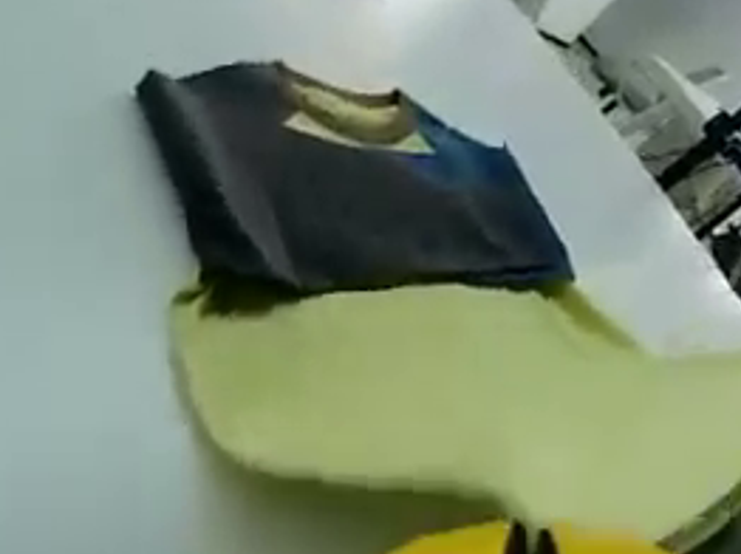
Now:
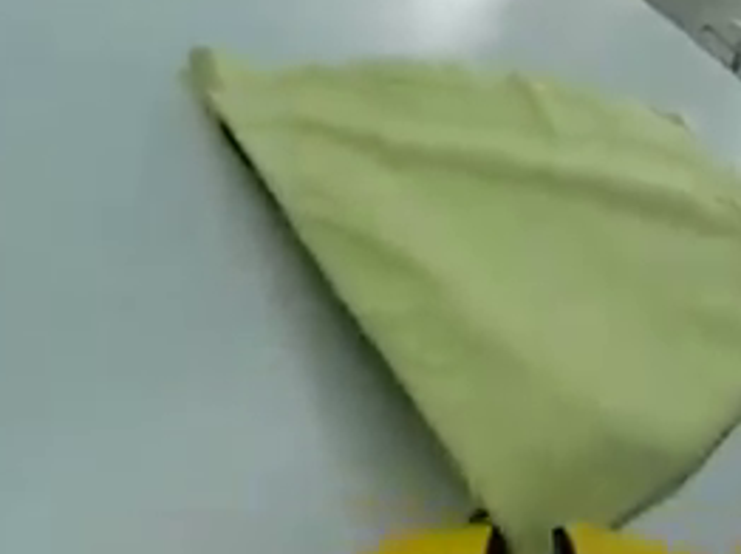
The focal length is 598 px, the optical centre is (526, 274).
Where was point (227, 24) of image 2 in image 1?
[144, 17]
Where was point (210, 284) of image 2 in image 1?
[94, 164]
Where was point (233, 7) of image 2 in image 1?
[152, 4]
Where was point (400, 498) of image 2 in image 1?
[149, 276]
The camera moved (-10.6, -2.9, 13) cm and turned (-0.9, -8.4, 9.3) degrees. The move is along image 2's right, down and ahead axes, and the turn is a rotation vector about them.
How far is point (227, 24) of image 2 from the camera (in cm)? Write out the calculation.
In image 1: (144, 17)
Lens distortion: too large to triangulate
Depth by eye: about 23.0 cm
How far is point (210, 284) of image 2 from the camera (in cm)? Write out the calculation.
In image 1: (94, 164)
Lens distortion: too large to triangulate
Depth by eye: about 14.0 cm
